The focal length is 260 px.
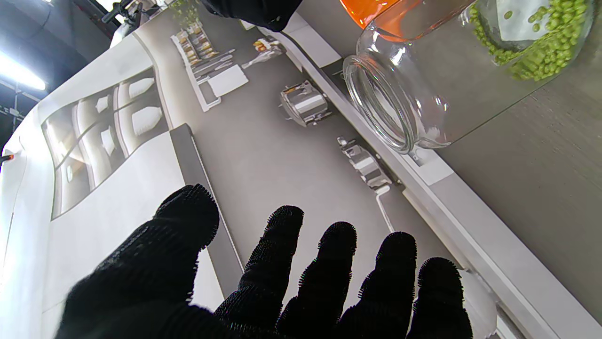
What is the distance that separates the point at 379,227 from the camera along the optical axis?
471mm

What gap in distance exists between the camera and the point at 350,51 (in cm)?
58.8

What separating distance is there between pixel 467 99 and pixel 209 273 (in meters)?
0.48

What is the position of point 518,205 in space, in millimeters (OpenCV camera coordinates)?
(320, 36, 362)

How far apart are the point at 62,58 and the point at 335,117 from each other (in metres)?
3.90

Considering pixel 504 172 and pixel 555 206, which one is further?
pixel 504 172

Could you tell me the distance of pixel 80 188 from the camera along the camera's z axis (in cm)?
68.9

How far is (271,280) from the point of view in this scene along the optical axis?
0.10 metres

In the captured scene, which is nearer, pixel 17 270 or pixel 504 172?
pixel 504 172

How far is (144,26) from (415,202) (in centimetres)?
104.6

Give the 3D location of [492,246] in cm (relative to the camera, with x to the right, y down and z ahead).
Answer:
(32.3, 10.8, 41.5)

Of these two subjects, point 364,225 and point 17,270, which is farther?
point 17,270

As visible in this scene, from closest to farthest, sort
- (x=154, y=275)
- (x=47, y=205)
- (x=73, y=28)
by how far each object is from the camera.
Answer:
1. (x=154, y=275)
2. (x=47, y=205)
3. (x=73, y=28)

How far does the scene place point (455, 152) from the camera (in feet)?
1.44

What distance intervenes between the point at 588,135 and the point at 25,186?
4.028 ft

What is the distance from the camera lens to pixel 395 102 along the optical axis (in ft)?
0.60

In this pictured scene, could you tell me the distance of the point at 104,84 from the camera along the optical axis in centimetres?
82.4

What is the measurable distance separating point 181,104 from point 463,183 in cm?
68.3

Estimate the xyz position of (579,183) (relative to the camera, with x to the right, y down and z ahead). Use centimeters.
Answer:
(28.4, 0.4, 25.0)

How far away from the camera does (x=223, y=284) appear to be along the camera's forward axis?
47.9cm

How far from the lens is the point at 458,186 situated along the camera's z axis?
470 mm

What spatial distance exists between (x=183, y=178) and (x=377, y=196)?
0.42m

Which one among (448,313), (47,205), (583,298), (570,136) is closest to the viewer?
(448,313)
